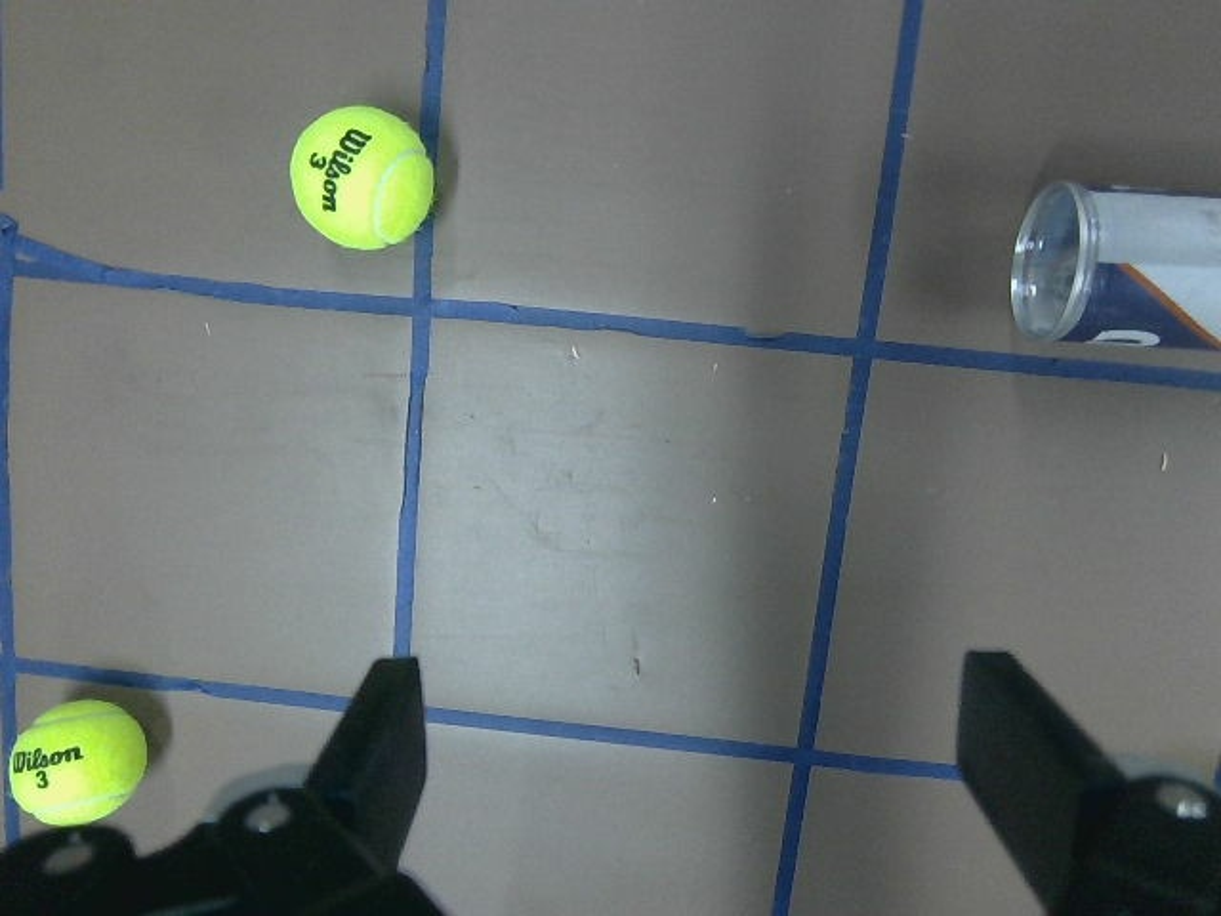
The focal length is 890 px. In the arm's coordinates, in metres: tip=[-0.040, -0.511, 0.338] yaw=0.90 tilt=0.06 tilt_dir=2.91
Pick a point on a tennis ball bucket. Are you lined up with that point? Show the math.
Tennis ball bucket: at (1126, 291)
Spot straight below the gripper: (677, 433)
Gap right in the picture ≈ 0.198 m
Gap up in the picture ≈ 0.070 m
Picture right, in the arm's axes = (cos(yaw), sin(yaw)) = (cos(0.90), sin(0.90)) = (0.622, 0.783)
Picture up, in the arm's axes = (-sin(yaw), cos(yaw)) = (-0.783, 0.622)
Move = gap right * picture right + gap up * picture up = 0.198 * (0.622, 0.783) + 0.070 * (-0.783, 0.622) = (0.068, 0.199) m
Target = tip + move = (-0.040, -0.511) + (0.068, 0.199) = (0.028, -0.312) m
Length of the move = sqrt(0.068^2 + 0.199^2) = 0.210 m
Lined up (within 0.02 m)? 0.210 >= 0.02, so no
